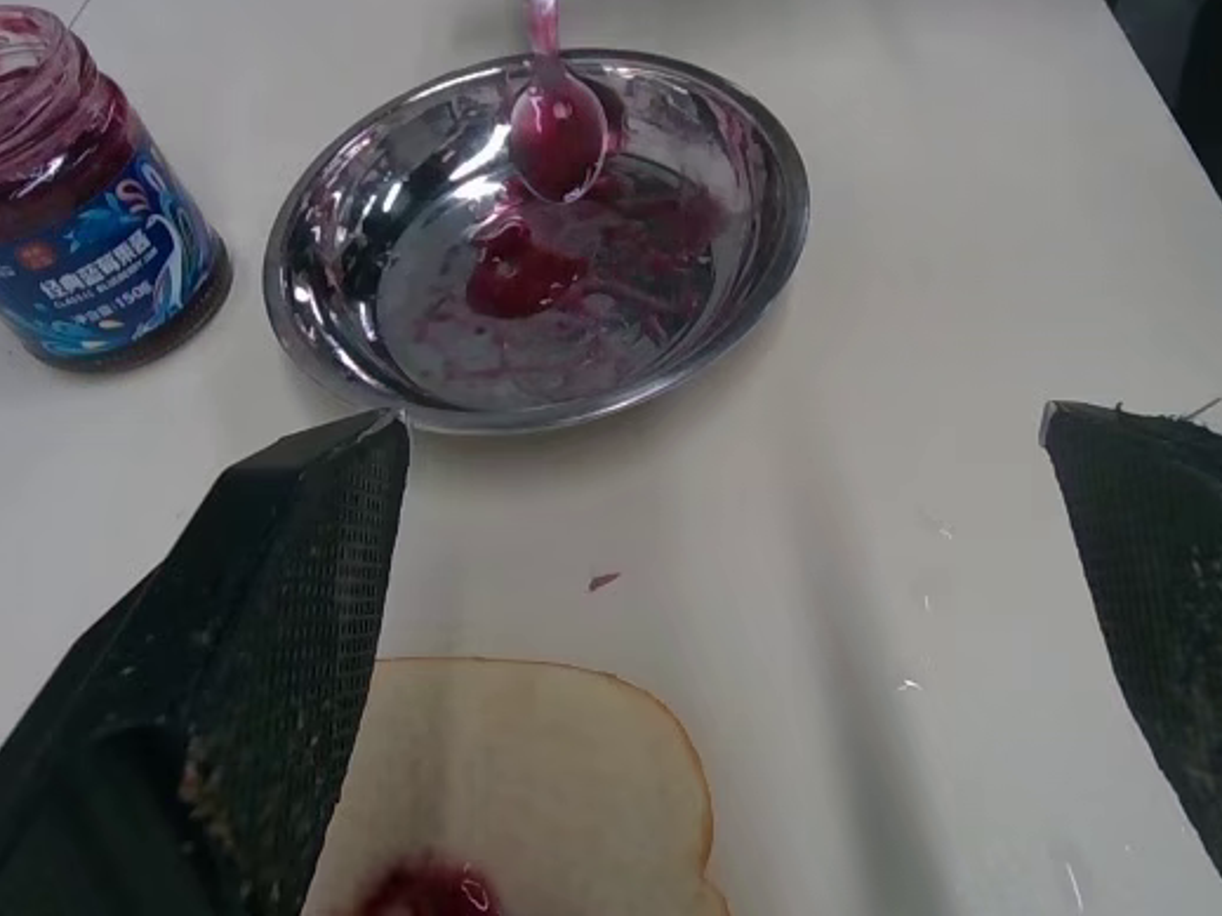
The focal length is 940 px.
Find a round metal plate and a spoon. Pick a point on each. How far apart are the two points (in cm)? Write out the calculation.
Round metal plate: at (396, 302), depth: about 25.9 cm
Spoon: at (556, 125), depth: about 26.3 cm
Offset across the image: about 6.6 cm
Depth offset = 26.3 - 25.9 = 0.4 cm
Total distance = sqrt(offset across the image^2 + depth offset^2) = sqrt(6.6^2 + 0.4^2) = 6.6 cm
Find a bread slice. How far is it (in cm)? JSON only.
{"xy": [542, 775], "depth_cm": 17.2}
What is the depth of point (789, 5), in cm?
33.4
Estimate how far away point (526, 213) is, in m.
0.272
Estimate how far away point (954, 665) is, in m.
0.184
